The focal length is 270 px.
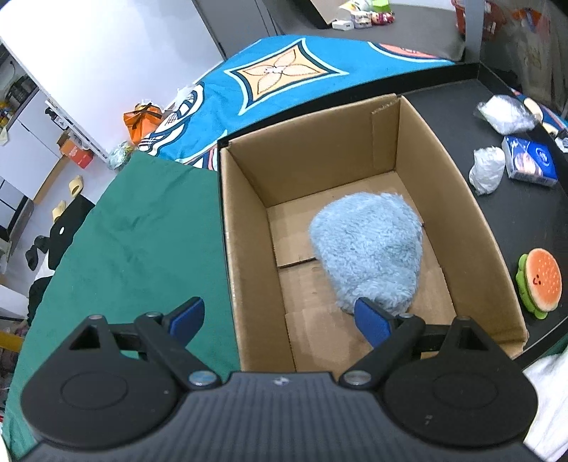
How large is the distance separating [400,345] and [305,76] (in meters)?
0.43

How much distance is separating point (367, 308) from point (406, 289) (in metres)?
0.04

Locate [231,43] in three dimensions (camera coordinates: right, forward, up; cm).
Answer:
(-28.1, 122.4, 113.1)

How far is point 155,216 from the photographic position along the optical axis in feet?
1.16

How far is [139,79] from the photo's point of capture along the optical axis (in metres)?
1.05

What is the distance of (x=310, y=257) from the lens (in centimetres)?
23.5

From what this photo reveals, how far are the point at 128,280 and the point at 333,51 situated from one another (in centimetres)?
51.1

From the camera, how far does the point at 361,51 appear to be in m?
0.37

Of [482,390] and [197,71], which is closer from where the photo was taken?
[482,390]

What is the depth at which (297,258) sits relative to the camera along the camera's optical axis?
239mm

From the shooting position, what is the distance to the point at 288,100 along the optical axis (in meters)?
0.37

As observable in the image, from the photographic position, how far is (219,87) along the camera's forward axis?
0.45 metres

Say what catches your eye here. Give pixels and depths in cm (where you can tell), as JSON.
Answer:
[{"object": "green cloth", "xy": [141, 231], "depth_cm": 35.0}, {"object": "burger plush", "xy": [541, 279]}, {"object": "blue tissue pack", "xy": [529, 162]}, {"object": "black tray", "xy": [525, 216]}, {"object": "cardboard box", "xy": [248, 227], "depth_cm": 19.5}]

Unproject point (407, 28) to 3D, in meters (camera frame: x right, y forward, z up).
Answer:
(0.318, 0.445, 0.521)

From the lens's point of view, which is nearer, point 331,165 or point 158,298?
point 331,165

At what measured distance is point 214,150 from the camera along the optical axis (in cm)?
36.4

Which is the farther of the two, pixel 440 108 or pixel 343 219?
pixel 440 108

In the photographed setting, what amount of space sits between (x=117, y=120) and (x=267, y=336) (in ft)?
4.60
